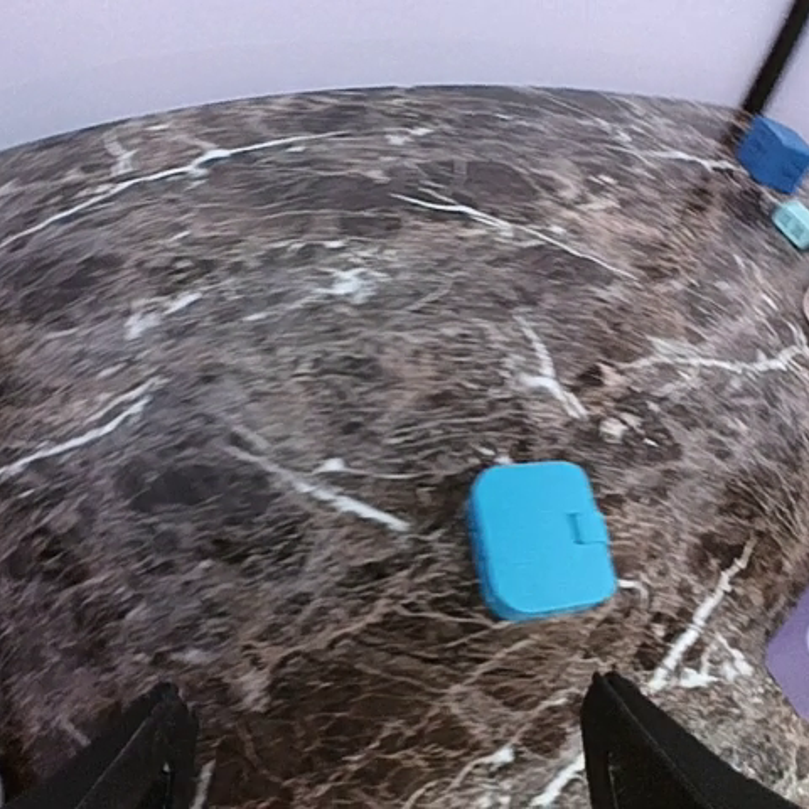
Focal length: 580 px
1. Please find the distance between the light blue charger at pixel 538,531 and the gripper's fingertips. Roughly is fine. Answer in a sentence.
The separation between the fingertips and the light blue charger at pixel 538,531 measures 15 centimetres.
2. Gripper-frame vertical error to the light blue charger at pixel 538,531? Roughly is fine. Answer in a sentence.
The up/down move of the end effector in its own frame that lines it up with the light blue charger at pixel 538,531 is 5 centimetres down.
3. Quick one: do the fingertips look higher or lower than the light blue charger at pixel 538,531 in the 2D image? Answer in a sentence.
The fingertips are lower in the 2D image.
